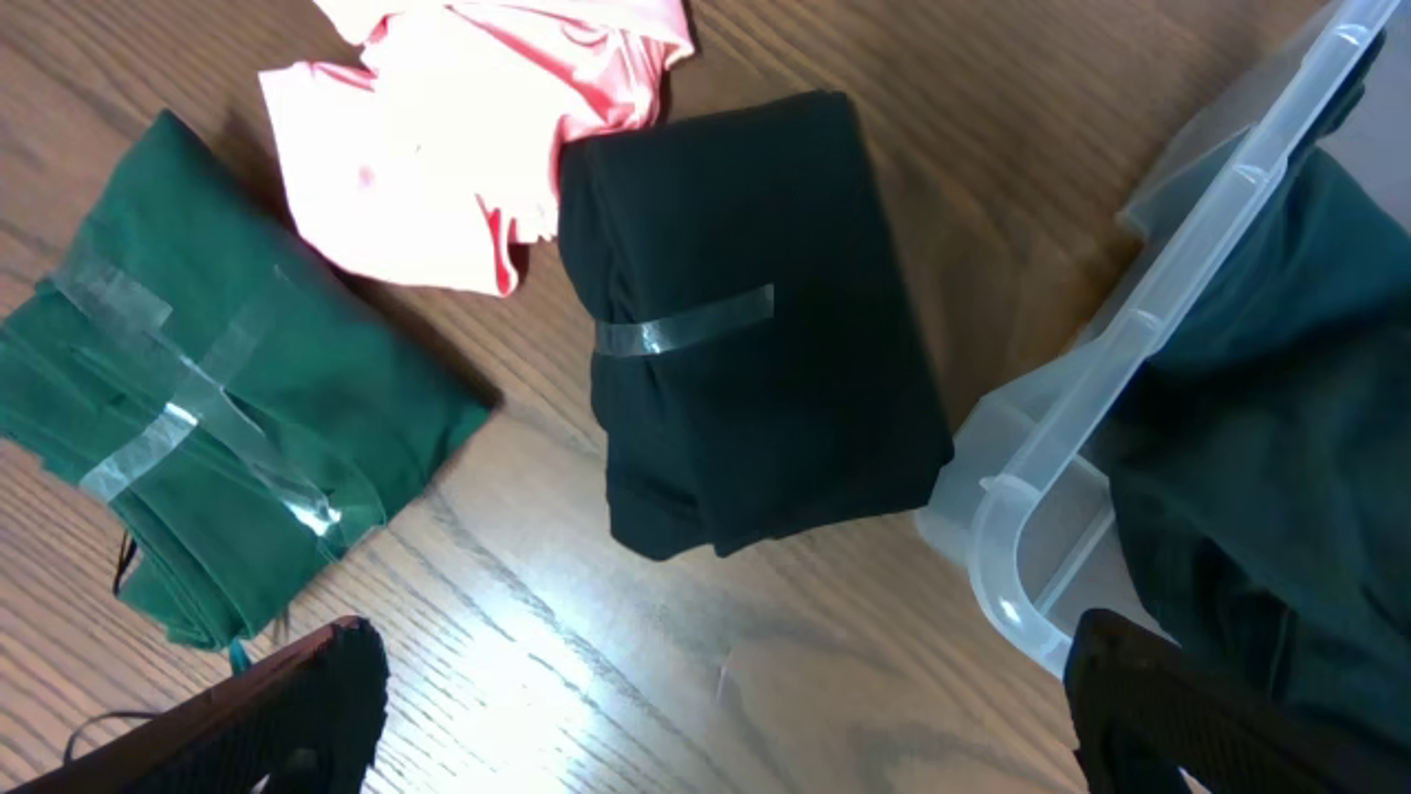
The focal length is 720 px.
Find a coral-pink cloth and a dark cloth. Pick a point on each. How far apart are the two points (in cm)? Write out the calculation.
Coral-pink cloth: at (419, 142), depth ~ 29.4 cm
Dark cloth: at (777, 428), depth ~ 27.0 cm
Offset in the image plane ~ 18.6 cm
Depth offset = 29.4 - 27.0 = 2.4 cm
Total distance = sqrt(offset in the image plane**2 + depth offset**2) = sqrt(18.6**2 + 2.4**2) = 18.8 cm
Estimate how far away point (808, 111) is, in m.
0.290
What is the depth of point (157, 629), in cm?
30.2
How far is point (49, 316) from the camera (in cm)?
25.9
